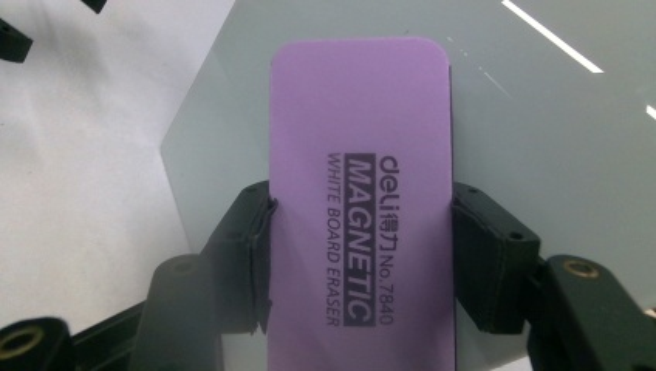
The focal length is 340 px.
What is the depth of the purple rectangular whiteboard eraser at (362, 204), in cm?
9.0
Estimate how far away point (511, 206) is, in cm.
10.6
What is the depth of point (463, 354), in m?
0.091
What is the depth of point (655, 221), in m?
0.086
